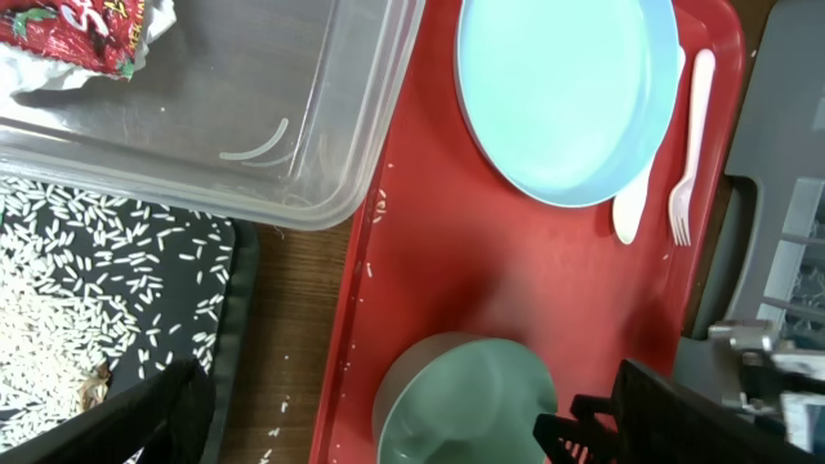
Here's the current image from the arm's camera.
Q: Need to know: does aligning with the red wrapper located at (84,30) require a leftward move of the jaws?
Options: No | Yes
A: Yes
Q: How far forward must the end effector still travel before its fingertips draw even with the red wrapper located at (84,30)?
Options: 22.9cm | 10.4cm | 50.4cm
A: 10.4cm
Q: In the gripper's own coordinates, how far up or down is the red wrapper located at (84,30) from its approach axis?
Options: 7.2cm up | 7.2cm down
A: 7.2cm up
